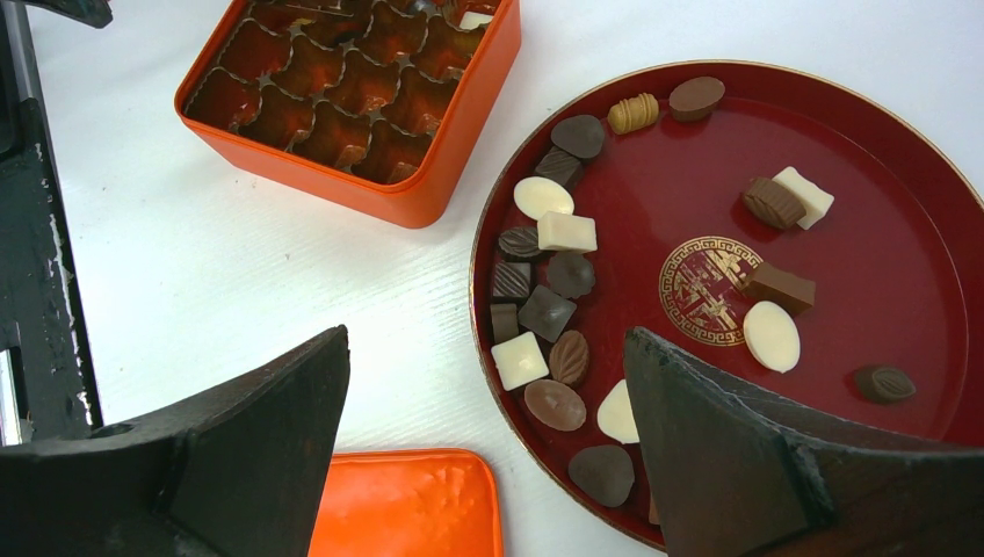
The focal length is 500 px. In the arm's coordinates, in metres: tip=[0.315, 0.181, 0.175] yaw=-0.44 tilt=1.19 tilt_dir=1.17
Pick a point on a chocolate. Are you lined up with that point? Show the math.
Chocolate: pixel (599, 469)
Where the gripper would land if it went straight down: (506, 384)
Error right in the image ~ 0.050 m
Error up in the image ~ -0.046 m
Image right, in the arm's axes = (cos(yaw), sin(yaw)) = (cos(-0.44), sin(-0.44)) = (0.905, -0.426)
Image up, in the arm's axes = (-sin(yaw), cos(yaw)) = (0.426, 0.905)
Move = error right * image right + error up * image up = 0.050 * (0.905, -0.426) + (-0.046) * (0.426, 0.905) = (0.026, -0.063) m
New position = tip + move = (0.315, 0.181) + (0.026, -0.063) = (0.341, 0.118) m
Distance to move = sqrt(0.026**2 + (-0.063)**2) = 0.068 m
Lined up (within 0.02 m)? 0.068 >= 0.02, so no
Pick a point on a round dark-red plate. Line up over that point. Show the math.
Round dark-red plate: pixel (890, 255)
Where the gripper would land if it went straight down: (506, 384)
Error right in the image ~ 0.235 m
Error up in the image ~ 0.076 m
Image right, in the arm's axes = (cos(yaw), sin(yaw)) = (cos(-0.44), sin(-0.44)) = (0.905, -0.426)
Image up, in the arm's axes = (-sin(yaw), cos(yaw)) = (0.426, 0.905)
Move = error right * image right + error up * image up = 0.235 * (0.905, -0.426) + 0.076 * (0.426, 0.905) = (0.245, -0.031) m
New position = tip + move = (0.315, 0.181) + (0.245, -0.031) = (0.560, 0.150) m
Distance to move = sqrt(0.245**2 + (-0.031)**2) = 0.247 m
Lined up to begin with (within 0.02 m)? 0.247 >= 0.02, so no
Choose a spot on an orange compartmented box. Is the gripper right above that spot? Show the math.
Orange compartmented box: pixel (339, 89)
Where the gripper would land if it went straight down: (506, 384)
Error right in the image ~ -0.111 m
Error up in the image ~ 0.194 m
Image right, in the arm's axes = (cos(yaw), sin(yaw)) = (cos(-0.44), sin(-0.44)) = (0.905, -0.426)
Image up, in the arm's axes = (-sin(yaw), cos(yaw)) = (0.426, 0.905)
Move = error right * image right + error up * image up = -0.111 * (0.905, -0.426) + 0.194 * (0.426, 0.905) = (-0.018, 0.223) m
New position = tip + move = (0.315, 0.181) + (-0.018, 0.223) = (0.297, 0.404) m
Distance to move = sqrt((-0.018)**2 + 0.223**2) = 0.224 m
Lined up (within 0.02 m)? 0.224 >= 0.02, so no
